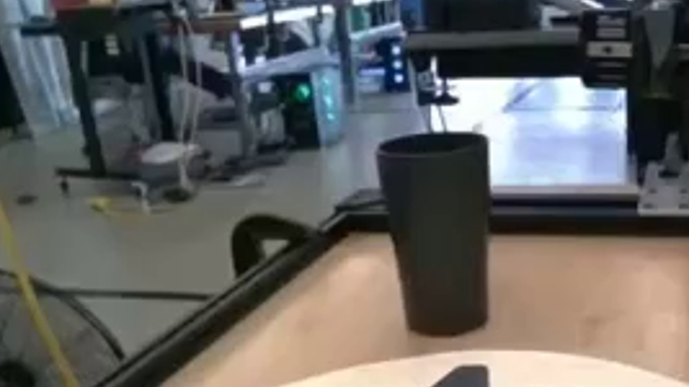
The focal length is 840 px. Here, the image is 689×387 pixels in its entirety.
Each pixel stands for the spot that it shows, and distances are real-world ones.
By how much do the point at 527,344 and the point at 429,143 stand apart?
160mm

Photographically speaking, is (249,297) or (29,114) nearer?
(249,297)

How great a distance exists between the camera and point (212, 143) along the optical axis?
5.569 m

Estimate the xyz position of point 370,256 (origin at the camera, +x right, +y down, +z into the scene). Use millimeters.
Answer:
(27, 58, 784)

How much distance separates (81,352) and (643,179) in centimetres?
132.0

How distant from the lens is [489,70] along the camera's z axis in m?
1.249

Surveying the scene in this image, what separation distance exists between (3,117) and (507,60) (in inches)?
217.56

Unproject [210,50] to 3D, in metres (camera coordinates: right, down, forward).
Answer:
(-0.758, -0.851, 5.397)

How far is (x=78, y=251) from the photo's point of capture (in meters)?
4.113

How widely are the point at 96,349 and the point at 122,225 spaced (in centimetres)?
265.6

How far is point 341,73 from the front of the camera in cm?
568.1

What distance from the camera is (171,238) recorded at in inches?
162.34

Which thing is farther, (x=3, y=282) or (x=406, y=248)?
(x=3, y=282)

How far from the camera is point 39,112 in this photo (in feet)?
19.631

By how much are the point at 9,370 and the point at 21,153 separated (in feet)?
14.004

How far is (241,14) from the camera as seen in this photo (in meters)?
4.953

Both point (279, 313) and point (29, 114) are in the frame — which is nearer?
point (279, 313)

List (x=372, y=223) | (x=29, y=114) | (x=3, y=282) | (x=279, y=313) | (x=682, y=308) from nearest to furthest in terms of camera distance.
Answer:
1. (x=682, y=308)
2. (x=279, y=313)
3. (x=372, y=223)
4. (x=3, y=282)
5. (x=29, y=114)

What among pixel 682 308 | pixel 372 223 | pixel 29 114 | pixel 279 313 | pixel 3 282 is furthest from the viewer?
pixel 29 114

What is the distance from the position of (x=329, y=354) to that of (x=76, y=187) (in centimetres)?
492.7

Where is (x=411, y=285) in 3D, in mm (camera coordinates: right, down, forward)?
(49, 65, 595)

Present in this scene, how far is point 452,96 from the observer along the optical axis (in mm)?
1356

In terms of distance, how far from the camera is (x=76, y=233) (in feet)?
14.480
